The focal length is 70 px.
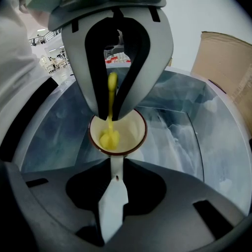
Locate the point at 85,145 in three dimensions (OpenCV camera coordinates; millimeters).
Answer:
(-102, 52, 169)

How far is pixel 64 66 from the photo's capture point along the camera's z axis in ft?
6.198

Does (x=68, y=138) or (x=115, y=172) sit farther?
(x=68, y=138)

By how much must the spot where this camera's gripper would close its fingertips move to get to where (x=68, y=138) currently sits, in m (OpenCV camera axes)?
(-0.096, -0.022, 0.016)

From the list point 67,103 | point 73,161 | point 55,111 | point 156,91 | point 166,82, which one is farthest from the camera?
point 156,91

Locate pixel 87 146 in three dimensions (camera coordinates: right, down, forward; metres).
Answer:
(-0.095, 0.053, 0.170)

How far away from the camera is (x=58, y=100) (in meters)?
0.089

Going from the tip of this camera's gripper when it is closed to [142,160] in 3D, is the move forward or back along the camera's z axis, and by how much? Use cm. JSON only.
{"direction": "forward", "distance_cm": 5.6}

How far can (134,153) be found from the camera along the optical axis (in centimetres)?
17.0

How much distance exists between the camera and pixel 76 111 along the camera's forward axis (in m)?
0.140

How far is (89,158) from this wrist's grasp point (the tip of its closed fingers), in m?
0.087

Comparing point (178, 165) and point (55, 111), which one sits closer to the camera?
point (55, 111)

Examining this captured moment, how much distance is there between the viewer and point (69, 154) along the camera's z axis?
4.87 inches

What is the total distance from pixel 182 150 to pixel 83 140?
0.267m

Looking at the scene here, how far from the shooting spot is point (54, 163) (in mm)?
84

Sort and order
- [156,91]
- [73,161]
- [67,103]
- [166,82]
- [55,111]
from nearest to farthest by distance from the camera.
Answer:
[55,111]
[67,103]
[73,161]
[166,82]
[156,91]

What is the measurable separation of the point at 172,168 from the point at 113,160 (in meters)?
0.149

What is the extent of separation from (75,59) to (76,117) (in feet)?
0.424

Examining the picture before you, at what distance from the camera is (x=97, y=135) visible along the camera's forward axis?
0.353 feet

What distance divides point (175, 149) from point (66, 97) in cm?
27.6

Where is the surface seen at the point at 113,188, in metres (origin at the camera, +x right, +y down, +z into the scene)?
(-0.023, 0.130, 0.128)

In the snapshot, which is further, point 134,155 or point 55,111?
point 134,155

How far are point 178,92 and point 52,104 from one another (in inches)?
11.78

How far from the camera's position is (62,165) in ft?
0.340

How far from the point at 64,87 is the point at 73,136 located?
0.103 m

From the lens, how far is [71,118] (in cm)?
12.7

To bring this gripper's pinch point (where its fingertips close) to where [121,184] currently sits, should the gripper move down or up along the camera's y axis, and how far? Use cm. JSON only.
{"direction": "down", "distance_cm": 7.4}
